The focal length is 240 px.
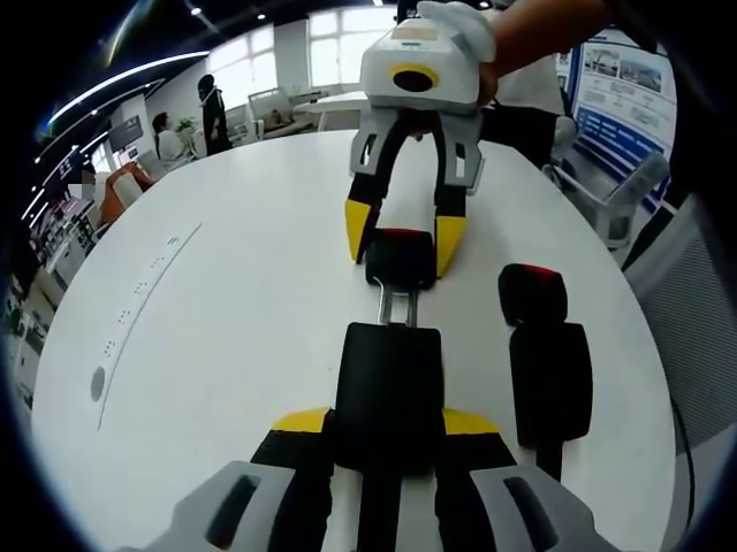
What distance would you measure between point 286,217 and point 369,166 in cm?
12.8

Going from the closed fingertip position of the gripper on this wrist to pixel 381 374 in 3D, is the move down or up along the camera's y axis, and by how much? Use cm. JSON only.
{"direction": "up", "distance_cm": 2.5}

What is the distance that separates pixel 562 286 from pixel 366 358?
14.8 centimetres

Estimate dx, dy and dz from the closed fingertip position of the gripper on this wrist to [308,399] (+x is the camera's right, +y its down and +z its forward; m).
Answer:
(-0.045, 0.000, 0.014)

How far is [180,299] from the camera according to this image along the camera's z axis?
178mm

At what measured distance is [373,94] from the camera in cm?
13.2

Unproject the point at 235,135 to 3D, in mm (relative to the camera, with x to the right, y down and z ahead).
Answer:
(-1769, -2003, 2102)

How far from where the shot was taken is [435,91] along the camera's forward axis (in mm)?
115

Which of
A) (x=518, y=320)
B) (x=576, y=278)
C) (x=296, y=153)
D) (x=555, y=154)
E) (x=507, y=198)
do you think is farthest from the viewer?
(x=555, y=154)

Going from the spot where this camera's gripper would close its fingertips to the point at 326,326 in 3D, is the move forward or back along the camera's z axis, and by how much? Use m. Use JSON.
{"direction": "forward", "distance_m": 0.047}

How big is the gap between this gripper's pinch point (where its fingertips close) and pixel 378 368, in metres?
0.03

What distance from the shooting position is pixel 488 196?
0.941 ft

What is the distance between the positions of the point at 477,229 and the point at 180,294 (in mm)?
309

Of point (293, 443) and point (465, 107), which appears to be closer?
point (293, 443)

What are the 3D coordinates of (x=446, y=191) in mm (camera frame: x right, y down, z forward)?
(48, -77, 160)

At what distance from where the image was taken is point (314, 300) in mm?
176

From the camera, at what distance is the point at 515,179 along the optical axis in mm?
338

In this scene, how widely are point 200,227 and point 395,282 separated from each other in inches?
11.17

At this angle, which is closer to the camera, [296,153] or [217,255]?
[217,255]

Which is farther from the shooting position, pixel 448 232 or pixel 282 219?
pixel 282 219

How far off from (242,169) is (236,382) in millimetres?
456

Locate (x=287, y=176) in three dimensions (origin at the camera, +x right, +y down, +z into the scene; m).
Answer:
(-0.148, -0.195, 0.336)

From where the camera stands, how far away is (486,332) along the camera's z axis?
157 mm

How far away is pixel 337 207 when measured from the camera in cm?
26.0

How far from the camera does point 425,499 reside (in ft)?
0.30

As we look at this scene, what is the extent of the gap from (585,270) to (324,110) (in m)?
1.97

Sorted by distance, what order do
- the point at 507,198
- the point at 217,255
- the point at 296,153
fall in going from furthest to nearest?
the point at 296,153, the point at 507,198, the point at 217,255
